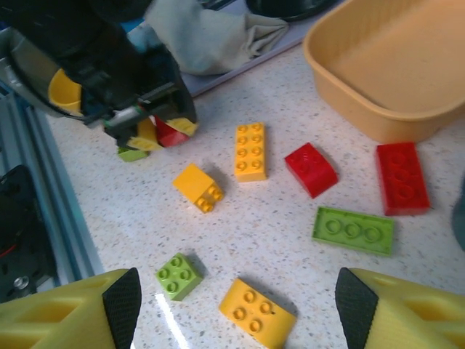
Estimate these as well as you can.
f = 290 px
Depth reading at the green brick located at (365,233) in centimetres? 24.6 cm
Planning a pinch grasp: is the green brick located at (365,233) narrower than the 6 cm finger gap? yep
